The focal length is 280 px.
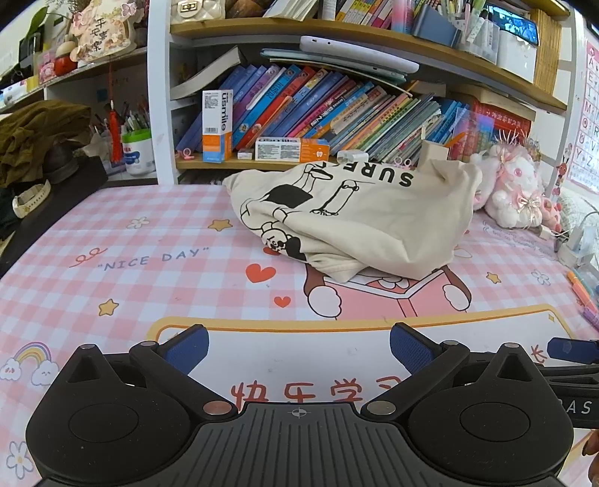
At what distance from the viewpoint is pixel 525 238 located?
441mm

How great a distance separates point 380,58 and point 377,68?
42 millimetres

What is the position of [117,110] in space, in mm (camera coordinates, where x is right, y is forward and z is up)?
(-516, 581, 416)

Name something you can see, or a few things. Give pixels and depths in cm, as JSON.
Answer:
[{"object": "pink checked tabletop", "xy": [157, 262], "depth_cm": 30.9}]

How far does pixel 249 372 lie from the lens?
8.13 inches

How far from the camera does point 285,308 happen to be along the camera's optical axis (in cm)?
26.7

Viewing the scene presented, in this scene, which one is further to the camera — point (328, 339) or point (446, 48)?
point (446, 48)

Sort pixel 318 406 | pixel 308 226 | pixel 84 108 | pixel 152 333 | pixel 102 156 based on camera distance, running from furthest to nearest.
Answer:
pixel 102 156 → pixel 84 108 → pixel 308 226 → pixel 152 333 → pixel 318 406

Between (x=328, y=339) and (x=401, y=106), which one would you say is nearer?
(x=328, y=339)

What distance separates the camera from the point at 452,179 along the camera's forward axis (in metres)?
0.294

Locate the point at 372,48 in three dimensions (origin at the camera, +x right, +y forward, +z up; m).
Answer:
(0.144, 0.438, 0.426)

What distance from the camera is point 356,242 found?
0.929ft

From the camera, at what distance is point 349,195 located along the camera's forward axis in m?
0.379

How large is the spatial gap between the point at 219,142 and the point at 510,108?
672mm

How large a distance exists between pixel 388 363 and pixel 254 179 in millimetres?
359

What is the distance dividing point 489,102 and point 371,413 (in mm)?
701

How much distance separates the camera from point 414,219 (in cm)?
27.8

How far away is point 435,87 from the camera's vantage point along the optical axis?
519 mm
